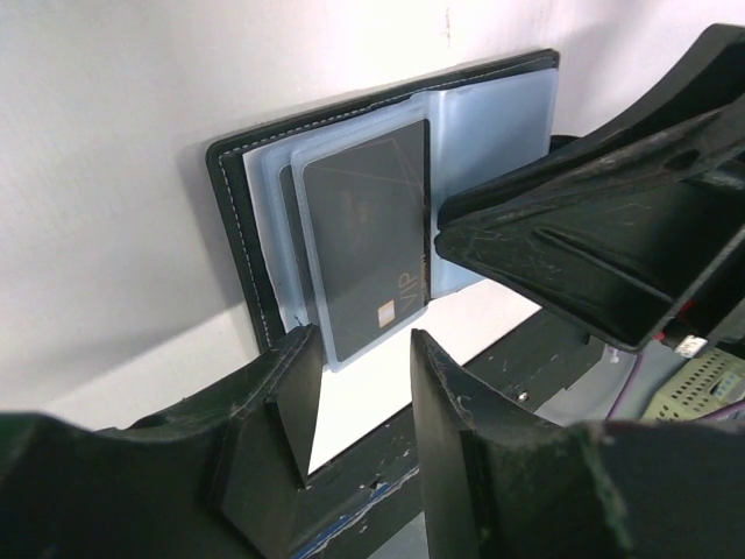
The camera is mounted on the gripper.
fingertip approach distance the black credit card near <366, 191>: 4.1 cm
